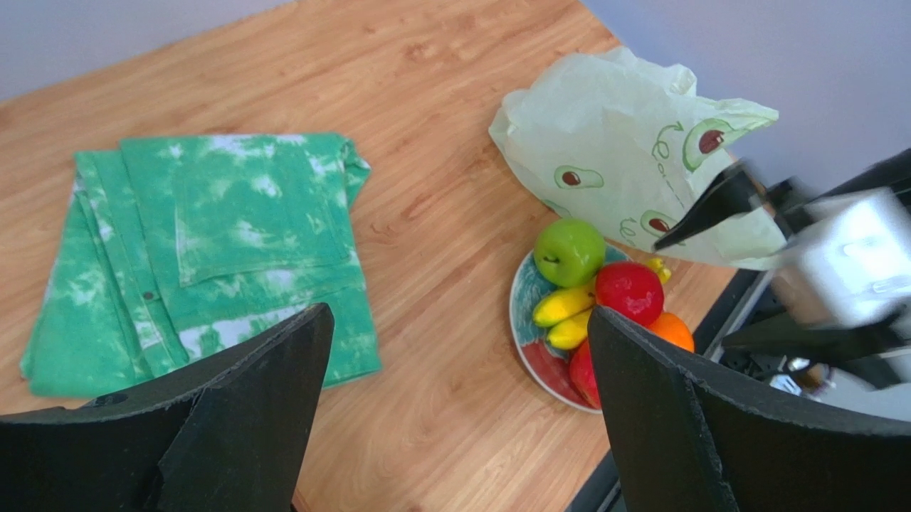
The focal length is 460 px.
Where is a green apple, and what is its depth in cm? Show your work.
Pixel: (571, 246)
Edges: (544, 277), (593, 228)
Span in the image = sqrt((593 - 544)^2 + (277 - 228)^2) = 69 px
True span: about 7.8 cm
Depth = focal length * true span / span in the image = 460 * 7.8 / 69 = 52.0 cm
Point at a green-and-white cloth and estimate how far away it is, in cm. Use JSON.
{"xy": [207, 246], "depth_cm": 44.8}
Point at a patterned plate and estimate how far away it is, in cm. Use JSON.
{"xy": [545, 360], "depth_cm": 52.8}
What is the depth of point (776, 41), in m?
0.697
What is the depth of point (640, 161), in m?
0.463
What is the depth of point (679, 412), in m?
0.088
